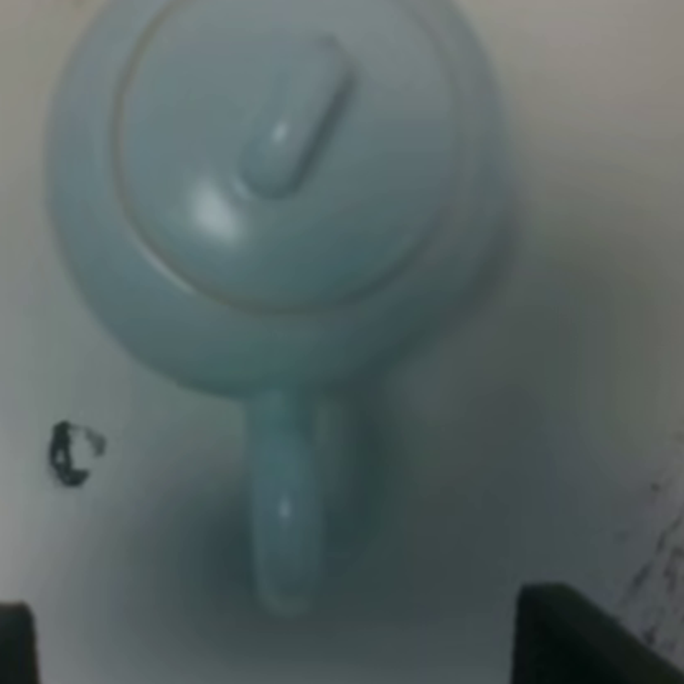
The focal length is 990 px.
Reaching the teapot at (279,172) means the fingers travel 0 inches to the right, 2 inches up and 1 inch forward.
